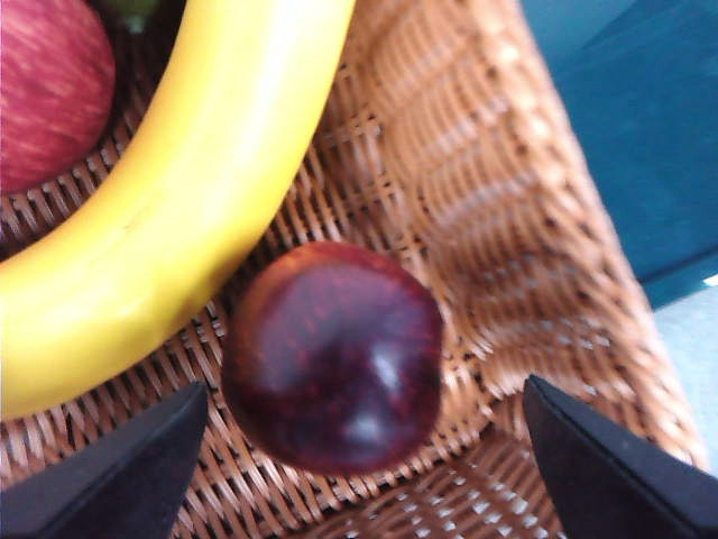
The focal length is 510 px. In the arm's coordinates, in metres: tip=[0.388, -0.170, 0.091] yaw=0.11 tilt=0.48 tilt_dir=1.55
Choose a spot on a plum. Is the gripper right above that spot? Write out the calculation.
Plum: at (334, 355)
Going straight down, the gripper lands at: (371, 392)
Offset right in the image ~ -0.009 m
Offset up in the image ~ 0.009 m
Image right, in the arm's axes = (cos(yaw), sin(yaw)) = (cos(0.11), sin(0.11)) = (0.994, 0.110)
Image up, in the arm's axes = (-sin(yaw), cos(yaw)) = (-0.110, 0.994)
Move = offset right * image right + offset up * image up = -0.009 * (0.994, 0.110) + 0.009 * (-0.110, 0.994) = (-0.010, 0.008) m
Target = tip + move = (0.388, -0.170) + (-0.010, 0.008) = (0.378, -0.162) m
Length of the move = sqrt((-0.010)**2 + 0.008**2) = 0.013 m
Lined up (within 0.02 m)? 0.013 < 0.02, so yes
